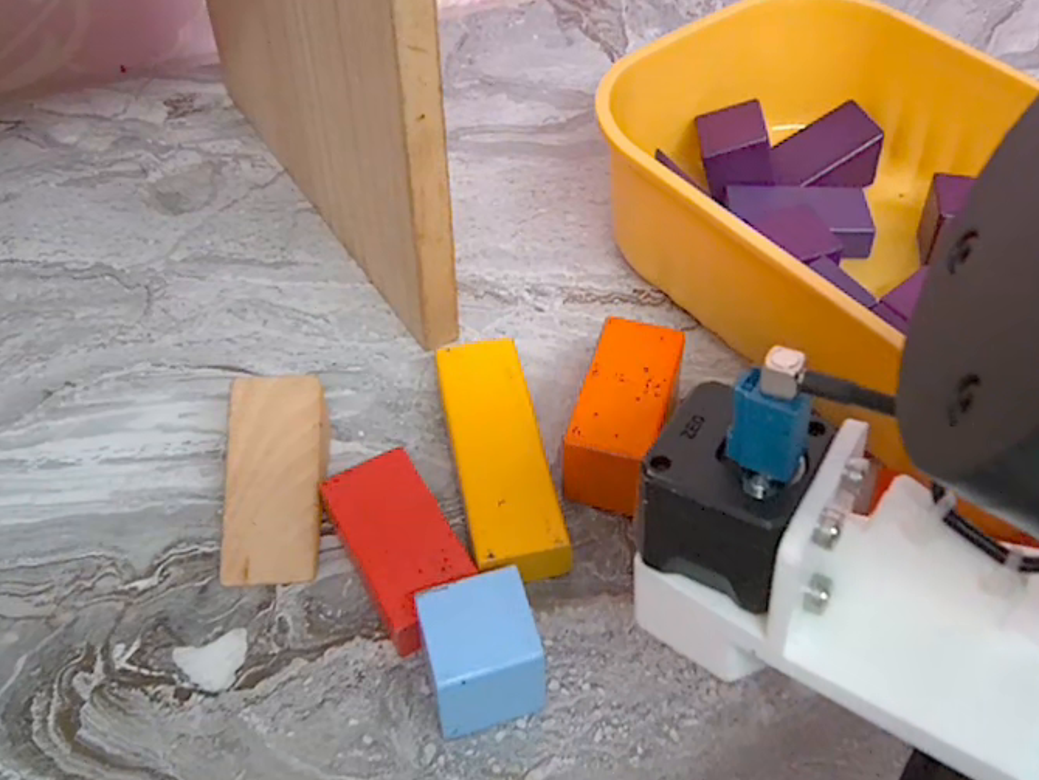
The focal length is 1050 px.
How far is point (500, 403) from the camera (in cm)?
36.3
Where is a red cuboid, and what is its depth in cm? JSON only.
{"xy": [396, 535], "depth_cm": 32.5}
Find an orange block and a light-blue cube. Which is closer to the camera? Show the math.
Orange block: at (621, 414), depth ≈ 34.4 cm
Light-blue cube: at (483, 648), depth ≈ 28.5 cm
Depths: 28.5 < 34.4
Answer: light-blue cube
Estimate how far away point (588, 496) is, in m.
0.351
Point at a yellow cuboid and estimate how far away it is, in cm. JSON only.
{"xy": [500, 456], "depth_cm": 34.7}
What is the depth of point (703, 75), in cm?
45.4
